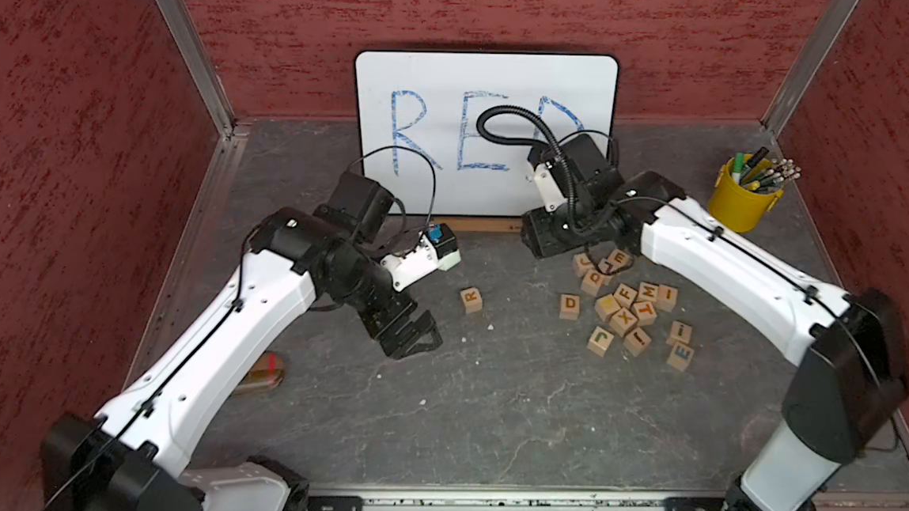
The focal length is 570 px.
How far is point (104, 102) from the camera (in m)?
0.87
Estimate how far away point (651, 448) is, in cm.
82.4
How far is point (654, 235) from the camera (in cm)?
57.0
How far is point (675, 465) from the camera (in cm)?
80.8
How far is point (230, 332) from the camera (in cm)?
46.6
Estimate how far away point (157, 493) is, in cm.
39.1
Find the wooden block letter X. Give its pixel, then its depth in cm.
(622, 322), 91.5 cm
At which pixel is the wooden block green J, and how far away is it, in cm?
(600, 338), 90.1 cm
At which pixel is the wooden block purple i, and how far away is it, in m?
(638, 339), 0.901 m
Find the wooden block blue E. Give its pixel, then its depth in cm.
(679, 355), 88.6 cm
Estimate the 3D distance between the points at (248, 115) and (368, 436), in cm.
75.2
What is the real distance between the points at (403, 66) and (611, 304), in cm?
51.1
